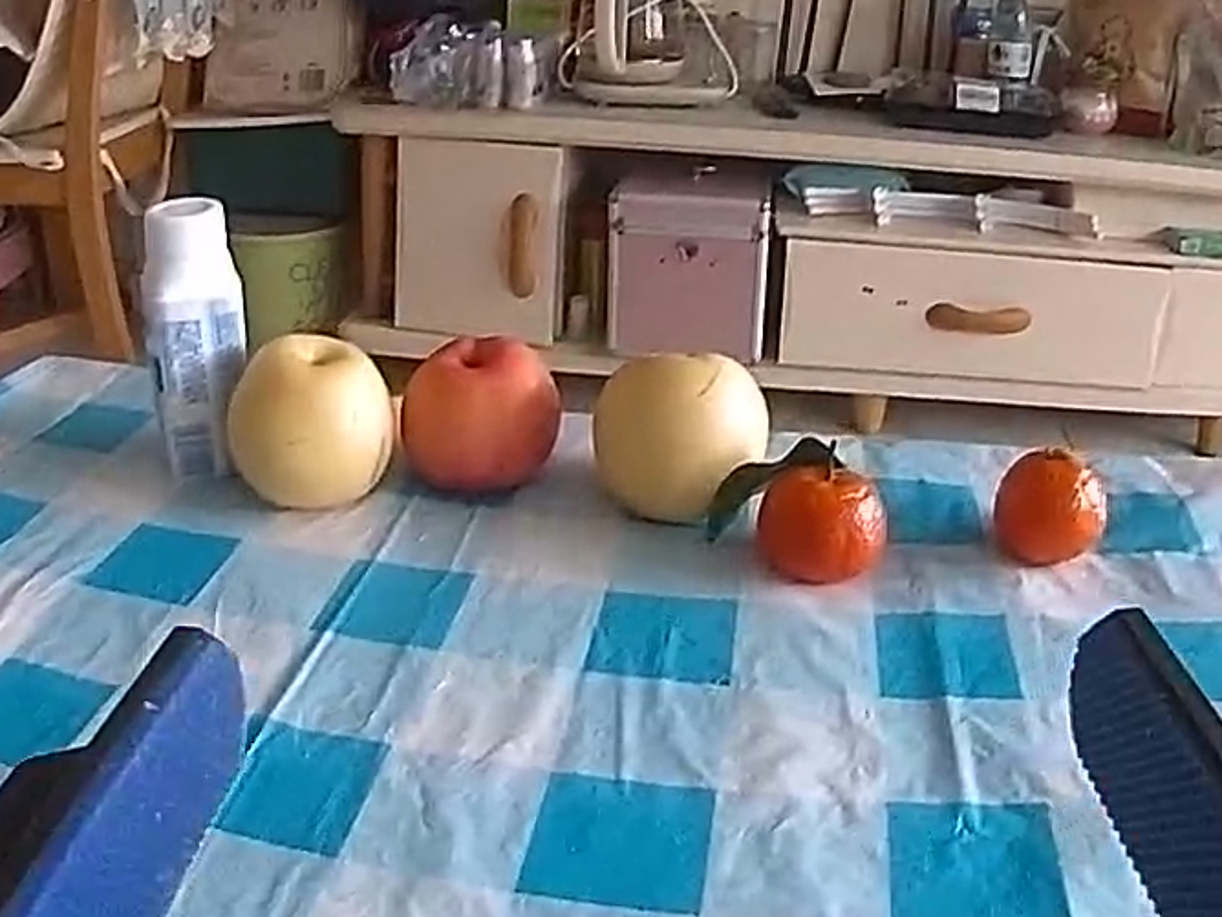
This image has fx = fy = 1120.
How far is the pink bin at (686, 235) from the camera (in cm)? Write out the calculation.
Real span ≈ 21.2 cm
Opposite edges: (610, 263), (767, 263)
Span in pixels = 767 - 610 = 157 px
Distance = focal length · real span / span in pixels = 1120 · 21.2 / 157 = 151.2 cm
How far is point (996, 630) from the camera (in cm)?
43.2
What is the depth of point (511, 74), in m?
1.495
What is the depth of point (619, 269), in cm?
152.1
